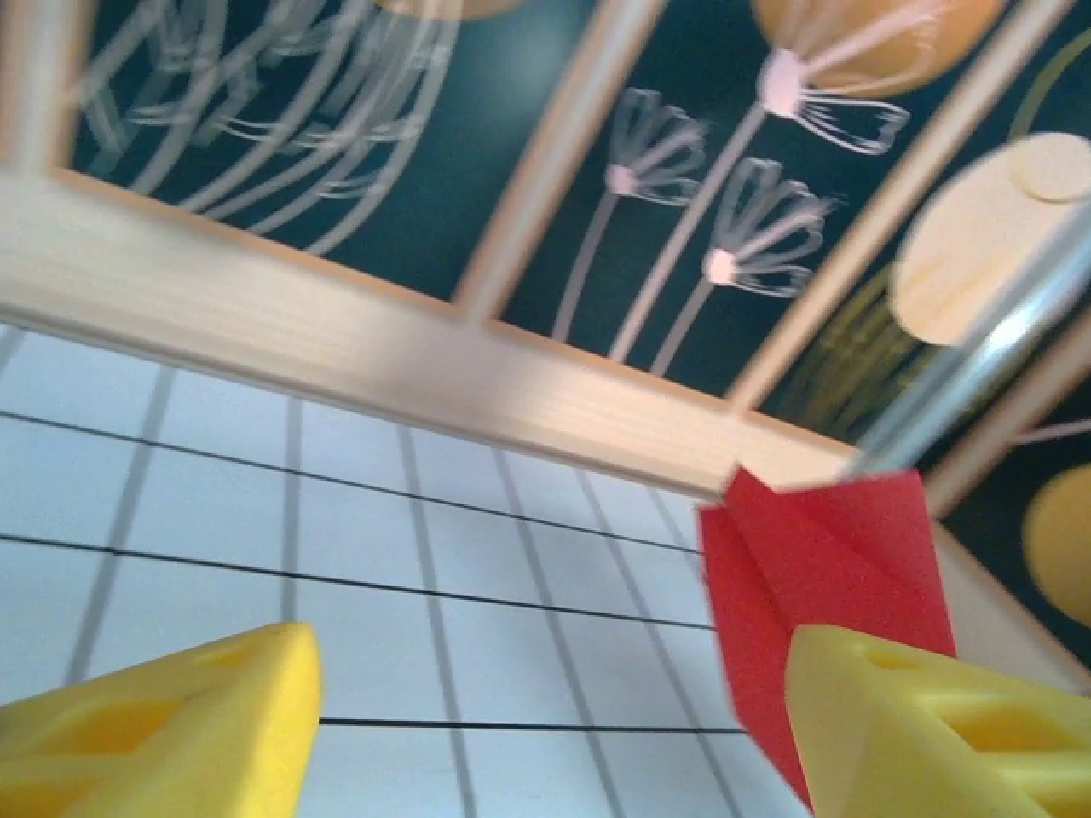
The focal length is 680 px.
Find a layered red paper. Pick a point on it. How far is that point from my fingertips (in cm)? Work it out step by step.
Where the fingertips would meet: at (552, 658), depth ≈ 9.4 cm
Layered red paper: at (839, 554), depth ≈ 26.0 cm
Forward = object depth − fingertip depth = 26.0 − 9.4 = 16.6 cm
Right of the fingertips ≈ 11.4 cm
Down from the fingertips ≈ 2.1 cm
Straight-line distance = √(forward² + right² + down²) = √(16.6² + 11.4² + 2.1²) = 20.2 cm
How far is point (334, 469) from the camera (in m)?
0.53
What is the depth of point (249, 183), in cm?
51.3
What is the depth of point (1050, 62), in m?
0.65
